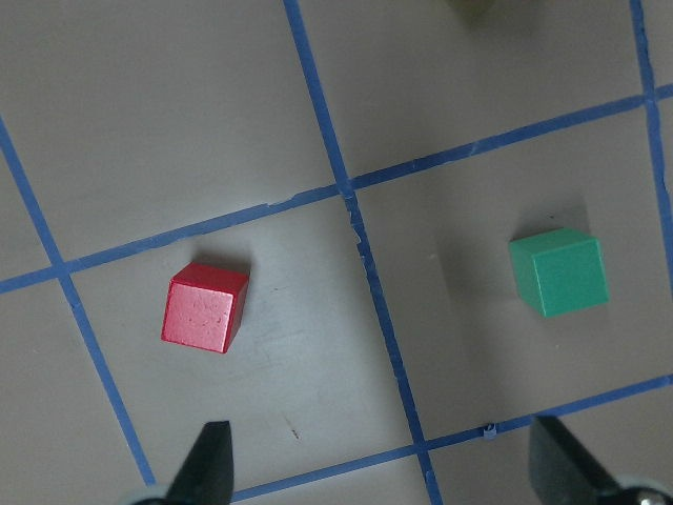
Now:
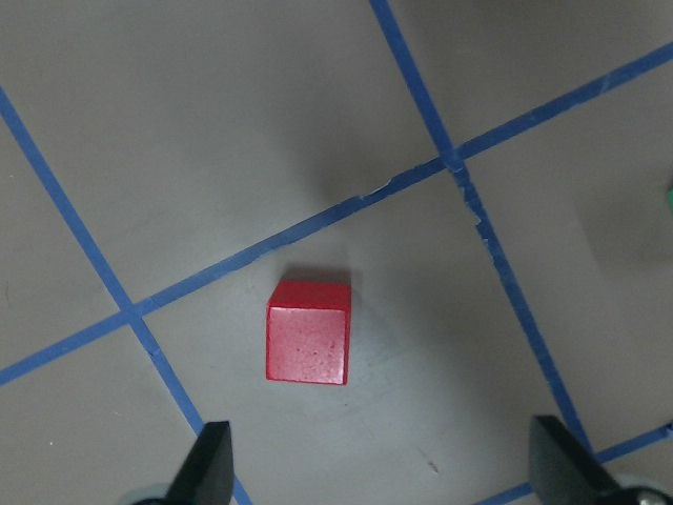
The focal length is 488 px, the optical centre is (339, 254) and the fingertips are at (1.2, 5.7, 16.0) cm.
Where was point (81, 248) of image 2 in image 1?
[26, 208]
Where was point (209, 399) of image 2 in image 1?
[116, 350]
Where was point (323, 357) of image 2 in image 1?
[209, 328]
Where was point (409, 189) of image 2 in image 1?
[308, 206]
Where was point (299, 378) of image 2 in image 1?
[187, 342]
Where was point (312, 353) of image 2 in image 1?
[201, 324]
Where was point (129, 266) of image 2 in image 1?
[65, 230]
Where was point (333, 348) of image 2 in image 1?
[219, 323]
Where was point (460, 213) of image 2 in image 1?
[345, 231]
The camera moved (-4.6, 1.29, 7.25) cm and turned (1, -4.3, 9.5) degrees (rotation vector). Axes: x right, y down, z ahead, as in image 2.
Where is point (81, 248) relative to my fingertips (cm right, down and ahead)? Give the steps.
Match in image 1: (26, 208)
Lens distortion: small
Corrected for the turn = (26, 208) rotated by (-1, 4.3, -9.5) degrees = (73, 265)
Disparity in y = 265 - 248 = 17 px
Pixels from centre = 265 - 254 = 11 px
Depth = (focal length · move down - pixels from centre · move ahead) / disparity = (488 · 1.29 - 11 · 7.25) / 17 = (629.52 - 79.75) / 17 = 549.77 / 17 = 32.3 cm
Right of the camera = (x - centre x) · depth / focal length = (81 - 339) · 32.3 / 488 = -17.1 cm
Down from the camera = (y - centre y) · depth / focal length = (248 - 254) · 32.3 / 488 = -0.4 cm
From the fingertips = (right, down, depth) - fingertips = (-17.1, -0.4, 32.3) - (1.2, 5.7, 16.0) = (-18.3, -6.1, 16.3) cm
Would the fingertips close on that exact spot? no
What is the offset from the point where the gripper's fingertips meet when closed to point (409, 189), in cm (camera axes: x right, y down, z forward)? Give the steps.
Match in image 1: (308, 206)
Lens distortion: small
Corrected for the turn = (308, 206) rotated by (-1, 4.3, -9.5) degrees = (338, 217)
Disparity in x = 338 - 409 = -71 px
Pixels from centre = 338 - 339 = -1 px
Depth = (focal length · move right - pixels from centre · move ahead) / disparity = (488 · (-4.6) - (-1) · 7.25) / (-71) = (-2244.8 - (-7.25)) / (-71) = -2237.55 / (-71) = 31.5 cm
Right of the camera = (x - centre x) · depth / focal length = (409 - 339) · 31.5 / 488 = 4.5 cm
Down from the camera = (y - centre y) · depth / focal length = (189 - 254) · 31.5 / 488 = -4.2 cm
From the fingertips = (right, down, depth) - fingertips = (4.5, -4.2, 31.5) - (1.2, 5.7, 16.0) = (3.3, -9.9, 15.5) cm
Would the fingertips close on that exact spot? no
